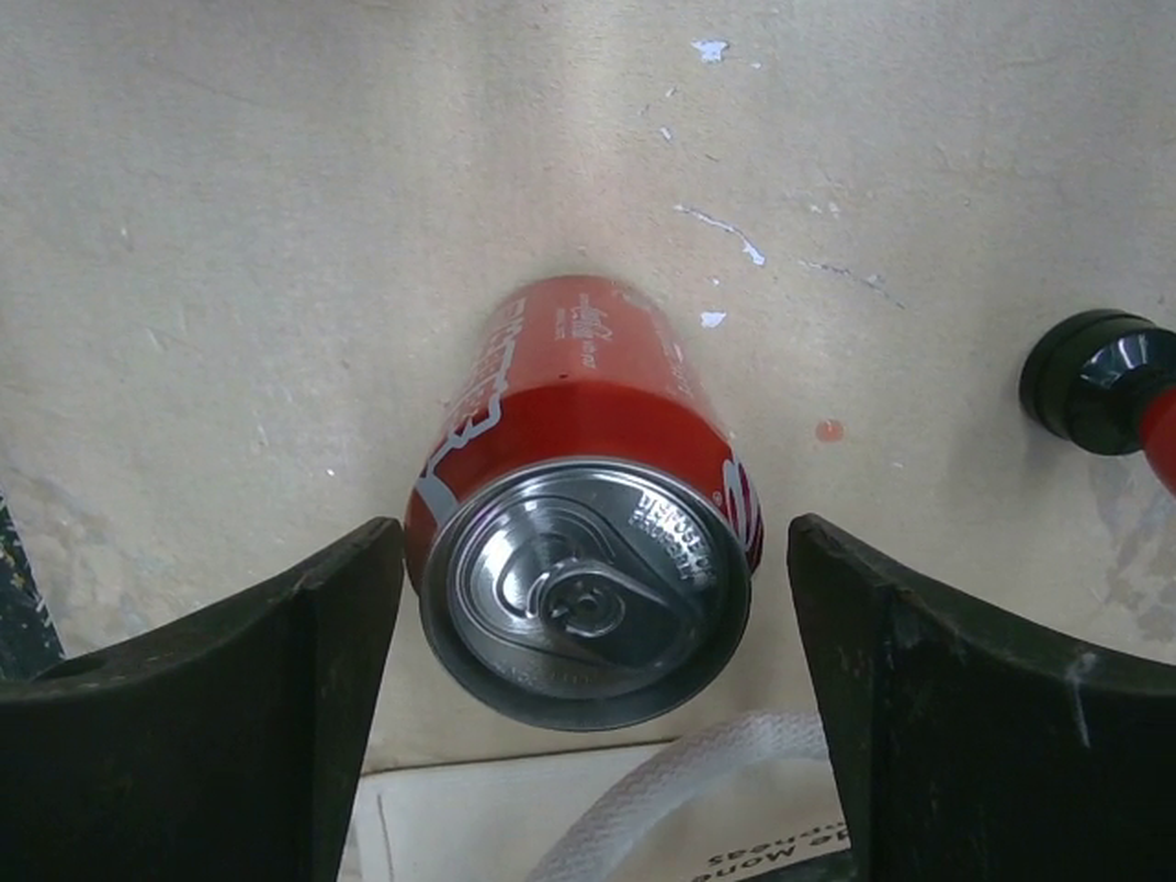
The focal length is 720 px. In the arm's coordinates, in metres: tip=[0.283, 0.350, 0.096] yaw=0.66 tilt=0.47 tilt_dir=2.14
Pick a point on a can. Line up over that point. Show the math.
Can: at (585, 524)
Where the gripper would land: (594, 527)
Offset right in the picture ≈ -0.003 m
Offset up in the picture ≈ 0.020 m
Picture right, in the arm's axes = (cos(yaw), sin(yaw)) = (cos(0.66), sin(0.66)) = (0.790, 0.613)
Picture up, in the arm's axes = (-sin(yaw), cos(yaw)) = (-0.613, 0.790)
Move = offset right · picture right + offset up · picture up = -0.003 · (0.790, 0.613) + 0.020 · (-0.613, 0.790) = (-0.015, 0.014) m
Goal = tip + move = (0.283, 0.350) + (-0.015, 0.014) = (0.268, 0.364) m
Length of the move = √((-0.015)² + 0.014²) = 0.021 m
Lined up before the move (within 0.02 m)? 0.021 ≥ 0.02, so no
